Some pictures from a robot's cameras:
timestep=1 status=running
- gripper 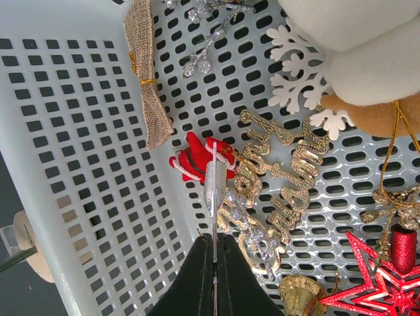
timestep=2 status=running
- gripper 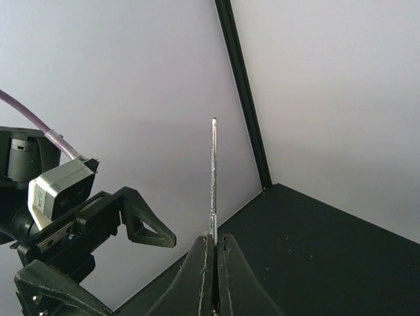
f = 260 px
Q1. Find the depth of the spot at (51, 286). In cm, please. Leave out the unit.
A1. 19.9

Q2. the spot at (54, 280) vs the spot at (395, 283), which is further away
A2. spot at (395, 283)

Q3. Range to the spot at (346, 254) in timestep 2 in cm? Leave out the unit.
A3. 64.4

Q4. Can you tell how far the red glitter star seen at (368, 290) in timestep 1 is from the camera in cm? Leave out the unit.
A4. 16.4

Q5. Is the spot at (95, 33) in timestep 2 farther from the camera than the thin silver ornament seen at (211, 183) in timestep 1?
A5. yes

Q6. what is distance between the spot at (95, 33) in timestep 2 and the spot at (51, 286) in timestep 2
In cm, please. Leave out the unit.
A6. 52.8

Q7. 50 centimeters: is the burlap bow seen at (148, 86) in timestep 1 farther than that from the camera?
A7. no

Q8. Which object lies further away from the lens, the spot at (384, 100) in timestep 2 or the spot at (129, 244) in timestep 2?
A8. spot at (129, 244) in timestep 2

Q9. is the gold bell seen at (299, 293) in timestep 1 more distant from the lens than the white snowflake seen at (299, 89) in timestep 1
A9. yes

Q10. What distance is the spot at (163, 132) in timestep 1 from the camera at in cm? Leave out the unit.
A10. 18.8

